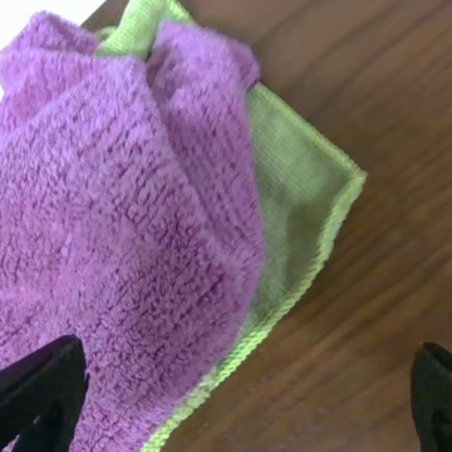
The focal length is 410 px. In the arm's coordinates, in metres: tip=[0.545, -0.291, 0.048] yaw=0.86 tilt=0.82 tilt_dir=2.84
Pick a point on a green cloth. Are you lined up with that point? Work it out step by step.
Green cloth: at (309, 180)
Going straight down, the gripper lands at: (308, 367)
Error right in the picture ≈ 0.006 m
Error up in the picture ≈ 0.067 m
Picture right, in the arm's axes = (cos(yaw), sin(yaw)) = (cos(0.86), sin(0.86)) = (0.652, 0.758)
Picture up, in the arm's axes = (-sin(yaw), cos(yaw)) = (-0.758, 0.652)
Move = error right × picture right + error up × picture up = 0.006 × (0.652, 0.758) + 0.067 × (-0.758, 0.652) = (-0.047, 0.048) m
New position = tip + move = (0.545, -0.291) + (-0.047, 0.048) = (0.498, -0.243) m
Length of the move = √((-0.047)² + 0.048²) = 0.067 m
Lined up (within 0.02 m)? 0.067 ≥ 0.02, so no
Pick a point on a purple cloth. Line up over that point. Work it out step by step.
Purple cloth: at (87, 236)
Going straight down, the gripper lands at: (308, 367)
Error right in the picture ≈ -0.053 m
Error up in the picture ≈ 0.039 m
Picture right, in the arm's axes = (cos(yaw), sin(yaw)) = (cos(0.86), sin(0.86)) = (0.652, 0.758)
Picture up, in the arm's axes = (-sin(yaw), cos(yaw)) = (-0.758, 0.652)
Move = error right × picture right + error up × picture up = -0.053 × (0.652, 0.758) + 0.039 × (-0.758, 0.652) = (-0.064, -0.015) m
New position = tip + move = (0.545, -0.291) + (-0.064, -0.015) = (0.481, -0.306) m
Length of the move = √((-0.064)² + (-0.015)²) = 0.066 m
Lined up before the move (within 0.02 m)? 0.066 ≥ 0.02, so no
